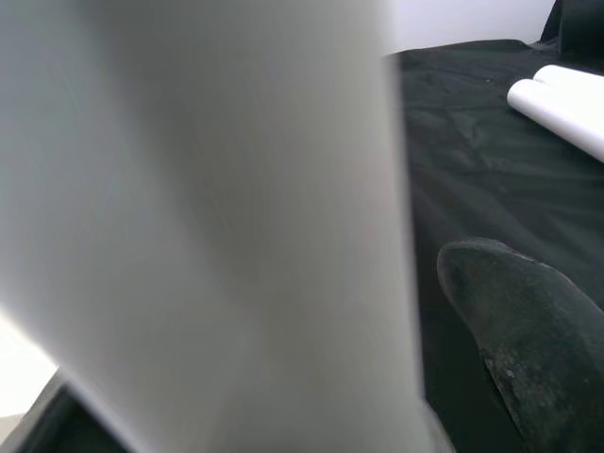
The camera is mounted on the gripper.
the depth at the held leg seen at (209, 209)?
The camera is 2.5 in from the held leg seen at (209, 209).
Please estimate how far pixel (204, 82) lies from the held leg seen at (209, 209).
That's roughly 0.8 in.
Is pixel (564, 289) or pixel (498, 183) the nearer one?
Looks like pixel (564, 289).
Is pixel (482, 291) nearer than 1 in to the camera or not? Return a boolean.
False
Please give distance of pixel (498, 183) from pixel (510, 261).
roughly 11.7 in
